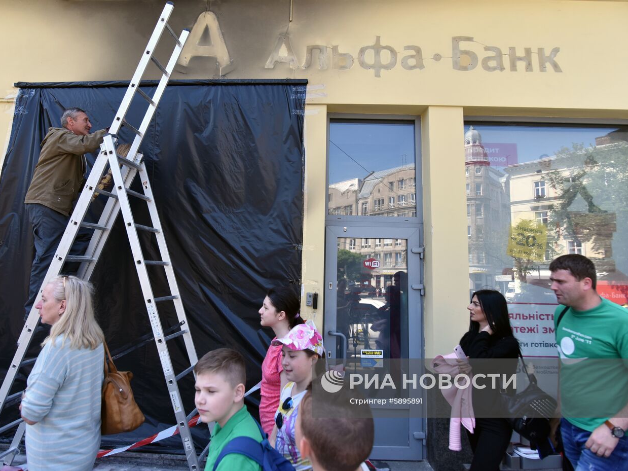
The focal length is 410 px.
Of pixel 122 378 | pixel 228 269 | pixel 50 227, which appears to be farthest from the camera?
pixel 228 269

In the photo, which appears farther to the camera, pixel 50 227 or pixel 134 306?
pixel 134 306

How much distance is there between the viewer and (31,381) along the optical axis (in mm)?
2079

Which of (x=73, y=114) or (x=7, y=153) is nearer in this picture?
(x=73, y=114)

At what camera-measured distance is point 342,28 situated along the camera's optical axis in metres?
4.15

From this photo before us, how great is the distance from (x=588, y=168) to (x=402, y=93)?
210 centimetres

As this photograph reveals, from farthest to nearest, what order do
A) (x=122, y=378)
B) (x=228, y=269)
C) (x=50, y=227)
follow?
(x=228, y=269) → (x=50, y=227) → (x=122, y=378)

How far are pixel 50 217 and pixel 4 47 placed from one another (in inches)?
93.7

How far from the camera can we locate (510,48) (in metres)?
4.12

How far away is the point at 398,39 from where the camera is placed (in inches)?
162

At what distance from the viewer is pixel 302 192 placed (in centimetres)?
386

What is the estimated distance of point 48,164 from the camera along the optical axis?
323cm

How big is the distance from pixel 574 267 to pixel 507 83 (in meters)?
2.43

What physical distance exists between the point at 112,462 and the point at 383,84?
4.30 m

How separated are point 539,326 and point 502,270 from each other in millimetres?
620

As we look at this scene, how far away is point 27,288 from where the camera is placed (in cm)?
382

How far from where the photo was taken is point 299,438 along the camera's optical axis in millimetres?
1449

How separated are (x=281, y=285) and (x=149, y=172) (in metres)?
1.66

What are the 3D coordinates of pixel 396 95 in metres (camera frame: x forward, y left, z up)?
(4.03, -0.82, 1.39)

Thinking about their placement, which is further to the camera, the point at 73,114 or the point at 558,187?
the point at 558,187

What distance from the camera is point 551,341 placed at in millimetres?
3914

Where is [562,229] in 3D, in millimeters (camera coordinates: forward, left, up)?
(4136, -2532, 62)

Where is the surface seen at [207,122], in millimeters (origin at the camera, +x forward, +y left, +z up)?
(3976, 1052, 1106)
